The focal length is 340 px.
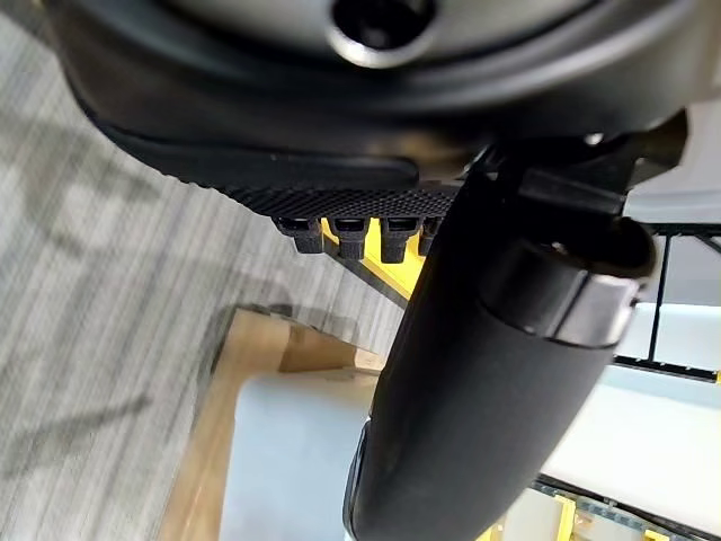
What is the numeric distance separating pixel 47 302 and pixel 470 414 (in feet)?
2.11

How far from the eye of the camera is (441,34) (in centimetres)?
4.1

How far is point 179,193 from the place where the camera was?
1.991ft

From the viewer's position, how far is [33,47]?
16.79 inches

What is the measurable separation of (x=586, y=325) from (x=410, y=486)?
0.185ft

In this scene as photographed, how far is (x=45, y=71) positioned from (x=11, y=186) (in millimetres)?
162

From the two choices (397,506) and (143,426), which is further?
(143,426)

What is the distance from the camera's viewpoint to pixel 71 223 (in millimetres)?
495

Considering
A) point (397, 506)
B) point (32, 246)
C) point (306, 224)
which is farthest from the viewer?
point (32, 246)

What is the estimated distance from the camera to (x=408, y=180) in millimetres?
63

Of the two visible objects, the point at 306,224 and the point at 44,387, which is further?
the point at 44,387

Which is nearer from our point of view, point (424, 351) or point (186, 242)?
point (424, 351)

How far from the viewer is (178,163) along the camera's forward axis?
6.3cm

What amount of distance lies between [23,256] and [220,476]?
451mm

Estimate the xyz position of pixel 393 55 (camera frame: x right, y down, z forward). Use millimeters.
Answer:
(2, -29, 43)

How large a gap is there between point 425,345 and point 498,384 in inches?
0.63

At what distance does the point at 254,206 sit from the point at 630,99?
0.10m

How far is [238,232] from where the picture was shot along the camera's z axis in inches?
28.06

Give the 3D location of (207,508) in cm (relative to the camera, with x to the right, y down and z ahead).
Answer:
(-29.4, 39.0, 59.2)

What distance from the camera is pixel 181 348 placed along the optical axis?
0.65 meters

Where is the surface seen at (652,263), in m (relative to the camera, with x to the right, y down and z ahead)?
(0.049, -0.004, 0.060)

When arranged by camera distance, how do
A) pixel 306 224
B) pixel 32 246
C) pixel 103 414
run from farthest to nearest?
pixel 103 414, pixel 32 246, pixel 306 224

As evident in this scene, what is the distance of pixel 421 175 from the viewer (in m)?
0.06
